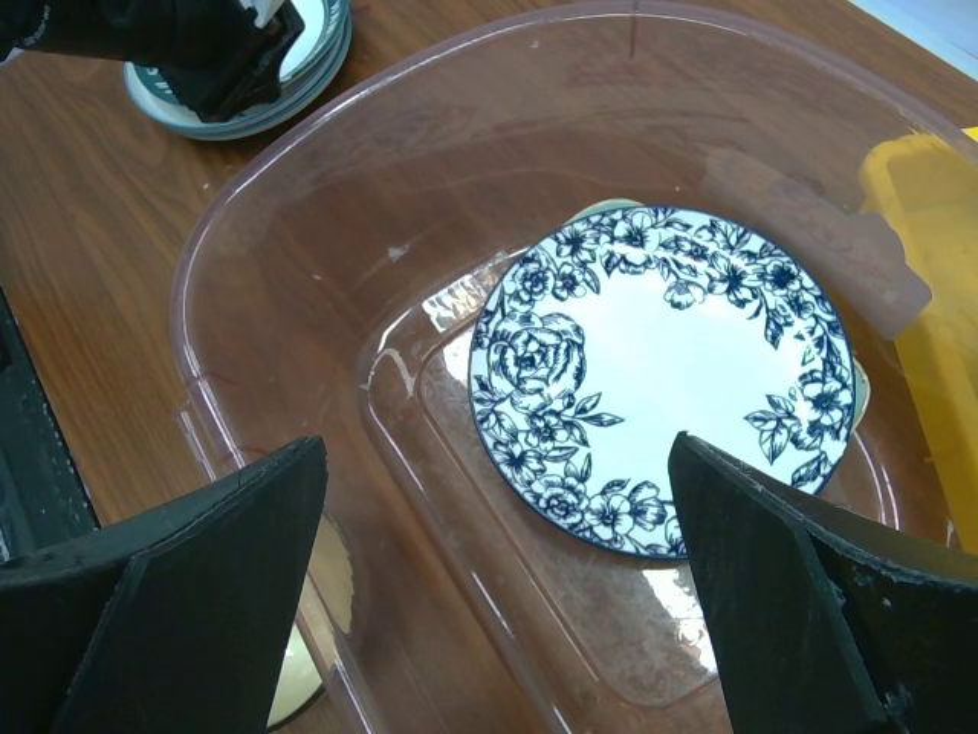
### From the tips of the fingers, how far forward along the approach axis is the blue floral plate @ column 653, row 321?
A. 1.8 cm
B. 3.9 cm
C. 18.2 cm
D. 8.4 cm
C.

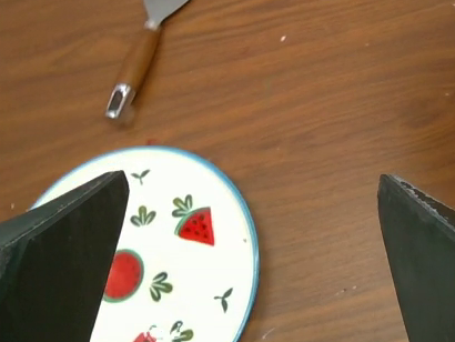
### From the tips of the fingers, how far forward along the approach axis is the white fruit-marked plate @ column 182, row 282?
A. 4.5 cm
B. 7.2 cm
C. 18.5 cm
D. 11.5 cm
A.

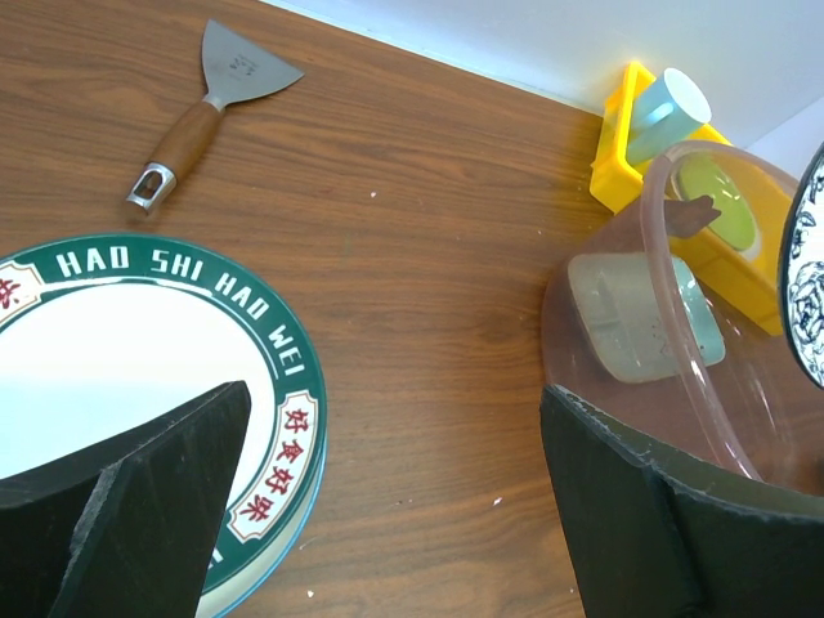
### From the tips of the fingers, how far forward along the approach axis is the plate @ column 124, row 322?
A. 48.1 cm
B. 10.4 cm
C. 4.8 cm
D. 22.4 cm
B.

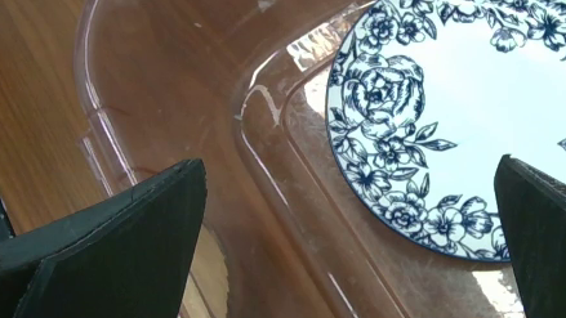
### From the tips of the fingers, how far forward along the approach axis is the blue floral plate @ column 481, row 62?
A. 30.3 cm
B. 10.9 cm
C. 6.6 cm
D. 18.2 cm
D.

